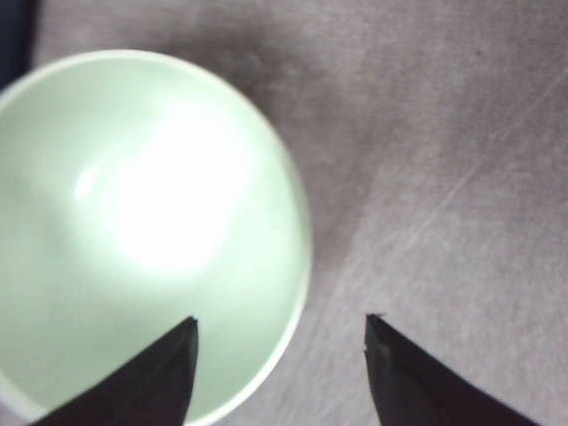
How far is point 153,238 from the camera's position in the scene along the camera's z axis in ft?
0.702

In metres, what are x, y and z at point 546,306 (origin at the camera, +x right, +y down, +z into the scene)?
(0.113, 0.040, 0.196)

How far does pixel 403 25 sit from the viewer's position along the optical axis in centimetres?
19.8

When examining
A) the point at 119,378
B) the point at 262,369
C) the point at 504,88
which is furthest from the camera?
the point at 504,88

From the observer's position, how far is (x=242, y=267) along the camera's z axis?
0.199 meters

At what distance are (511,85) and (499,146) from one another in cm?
2.5

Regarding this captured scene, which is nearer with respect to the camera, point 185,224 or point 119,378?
point 119,378

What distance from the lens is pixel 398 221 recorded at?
20.1 cm

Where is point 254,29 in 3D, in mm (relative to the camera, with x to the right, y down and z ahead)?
(-13, -82, 205)

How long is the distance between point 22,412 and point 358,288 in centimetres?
14.0

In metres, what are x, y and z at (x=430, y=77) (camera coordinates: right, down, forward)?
(0.063, -0.058, 0.198)

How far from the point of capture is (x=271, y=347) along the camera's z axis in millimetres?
154

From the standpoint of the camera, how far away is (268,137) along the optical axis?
149mm

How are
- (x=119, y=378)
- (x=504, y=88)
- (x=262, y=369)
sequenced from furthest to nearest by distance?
(x=504, y=88) > (x=262, y=369) > (x=119, y=378)

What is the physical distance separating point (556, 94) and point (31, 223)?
0.230 meters

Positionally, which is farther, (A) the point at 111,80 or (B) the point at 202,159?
(B) the point at 202,159

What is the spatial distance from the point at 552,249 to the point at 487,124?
6.0cm

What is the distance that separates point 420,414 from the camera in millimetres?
85

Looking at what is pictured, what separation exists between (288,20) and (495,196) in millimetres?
118

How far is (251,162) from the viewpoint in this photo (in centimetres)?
17.5

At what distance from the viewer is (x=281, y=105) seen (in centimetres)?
20.5

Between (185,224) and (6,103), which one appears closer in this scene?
(6,103)

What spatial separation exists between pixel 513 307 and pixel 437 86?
101mm
